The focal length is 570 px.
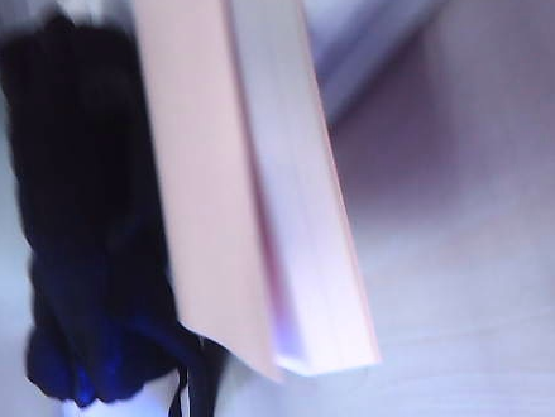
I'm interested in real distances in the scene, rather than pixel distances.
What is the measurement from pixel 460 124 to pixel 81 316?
30.3 centimetres

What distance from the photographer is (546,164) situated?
0.156 meters

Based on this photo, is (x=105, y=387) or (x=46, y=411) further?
(x=46, y=411)

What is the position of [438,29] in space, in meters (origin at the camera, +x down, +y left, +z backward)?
(-0.059, -0.053, -0.192)

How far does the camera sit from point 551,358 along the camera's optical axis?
161 millimetres

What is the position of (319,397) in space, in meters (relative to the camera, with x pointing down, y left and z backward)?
(0.111, -0.025, -0.334)

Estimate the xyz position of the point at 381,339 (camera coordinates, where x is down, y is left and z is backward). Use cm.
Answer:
(5.8, -4.6, -25.3)

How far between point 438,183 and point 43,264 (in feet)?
0.942

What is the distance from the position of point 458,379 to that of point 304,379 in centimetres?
16.2

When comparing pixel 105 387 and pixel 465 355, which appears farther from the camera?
pixel 105 387

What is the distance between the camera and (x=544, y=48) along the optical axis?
153mm

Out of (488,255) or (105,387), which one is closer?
(488,255)

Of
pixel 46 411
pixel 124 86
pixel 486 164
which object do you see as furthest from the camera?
pixel 46 411

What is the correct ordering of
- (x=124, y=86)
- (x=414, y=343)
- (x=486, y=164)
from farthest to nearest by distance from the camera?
(x=124, y=86) → (x=414, y=343) → (x=486, y=164)

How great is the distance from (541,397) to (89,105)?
351 mm

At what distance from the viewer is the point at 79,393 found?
0.430 m

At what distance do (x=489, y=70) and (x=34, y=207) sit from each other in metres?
0.311

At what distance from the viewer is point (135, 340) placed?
17.18 inches

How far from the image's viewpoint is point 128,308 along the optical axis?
1.349 ft

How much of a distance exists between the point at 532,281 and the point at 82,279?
1.004ft

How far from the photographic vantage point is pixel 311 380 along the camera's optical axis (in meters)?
0.341

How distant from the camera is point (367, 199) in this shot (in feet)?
0.820

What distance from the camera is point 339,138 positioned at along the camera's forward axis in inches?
10.55
